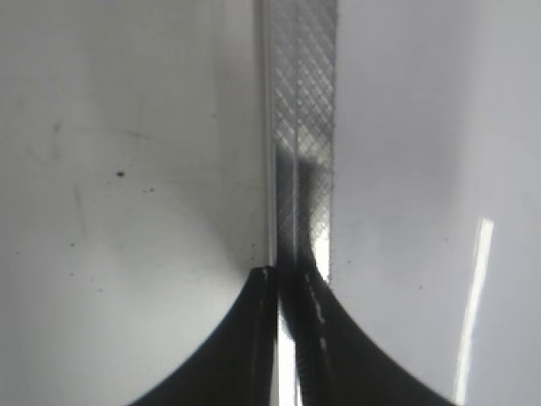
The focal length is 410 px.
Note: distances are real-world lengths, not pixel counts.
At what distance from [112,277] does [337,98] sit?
8.2 centimetres

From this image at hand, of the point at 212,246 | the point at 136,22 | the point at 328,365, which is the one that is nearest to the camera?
the point at 328,365

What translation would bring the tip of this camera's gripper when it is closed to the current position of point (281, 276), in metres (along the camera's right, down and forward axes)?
(0.001, -0.010, 0.001)

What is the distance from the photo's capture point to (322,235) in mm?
121

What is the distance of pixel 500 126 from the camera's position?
0.393 ft

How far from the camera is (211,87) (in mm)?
108

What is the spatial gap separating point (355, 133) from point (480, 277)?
0.216 ft

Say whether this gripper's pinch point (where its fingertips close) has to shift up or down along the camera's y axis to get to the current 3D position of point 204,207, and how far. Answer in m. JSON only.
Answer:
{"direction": "up", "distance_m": 0.030}

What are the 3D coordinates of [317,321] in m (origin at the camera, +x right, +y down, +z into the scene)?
(0.010, 0.028, 0.087)

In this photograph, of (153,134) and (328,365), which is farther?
(153,134)

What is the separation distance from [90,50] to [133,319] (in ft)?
0.25

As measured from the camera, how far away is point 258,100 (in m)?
0.11

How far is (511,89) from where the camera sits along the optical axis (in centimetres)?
11.7

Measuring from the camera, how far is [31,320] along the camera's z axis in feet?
0.41

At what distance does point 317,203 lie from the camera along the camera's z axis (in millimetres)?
118

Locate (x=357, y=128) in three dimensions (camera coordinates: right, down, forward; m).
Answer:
(0.024, -0.017, 0.114)

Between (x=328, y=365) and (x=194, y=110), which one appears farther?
(x=194, y=110)

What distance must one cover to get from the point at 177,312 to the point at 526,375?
128 mm

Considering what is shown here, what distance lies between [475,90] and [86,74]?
0.339 ft

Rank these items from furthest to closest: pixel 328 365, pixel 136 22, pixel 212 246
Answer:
pixel 212 246 → pixel 136 22 → pixel 328 365

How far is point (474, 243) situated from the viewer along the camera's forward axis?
13.1cm

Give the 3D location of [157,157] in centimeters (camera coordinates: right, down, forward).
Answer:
(-3.0, -0.8, 11.2)

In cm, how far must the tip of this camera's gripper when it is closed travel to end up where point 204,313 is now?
2.5

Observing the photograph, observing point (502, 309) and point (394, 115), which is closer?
point (394, 115)

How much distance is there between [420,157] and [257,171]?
0.154 feet

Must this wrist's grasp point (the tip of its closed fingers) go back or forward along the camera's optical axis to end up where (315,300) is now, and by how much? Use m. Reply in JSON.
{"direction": "back", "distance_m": 0.024}

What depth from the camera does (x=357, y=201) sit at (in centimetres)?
12.1
